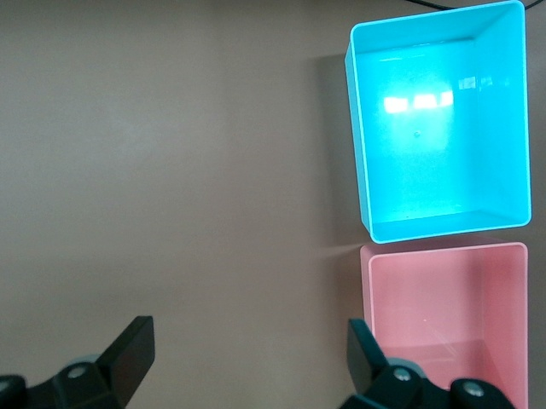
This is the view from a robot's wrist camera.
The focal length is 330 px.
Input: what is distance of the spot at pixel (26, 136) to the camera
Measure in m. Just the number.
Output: 0.589
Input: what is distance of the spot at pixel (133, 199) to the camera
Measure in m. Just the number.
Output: 0.596
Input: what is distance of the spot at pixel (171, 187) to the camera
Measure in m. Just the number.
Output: 0.591
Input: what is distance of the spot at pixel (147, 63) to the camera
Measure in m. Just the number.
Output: 0.567
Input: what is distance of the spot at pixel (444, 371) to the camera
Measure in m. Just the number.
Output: 0.617
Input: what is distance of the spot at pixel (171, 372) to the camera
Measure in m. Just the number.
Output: 0.634
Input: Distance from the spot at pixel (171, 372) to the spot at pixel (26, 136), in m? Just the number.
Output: 0.515
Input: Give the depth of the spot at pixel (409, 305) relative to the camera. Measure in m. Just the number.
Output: 0.604
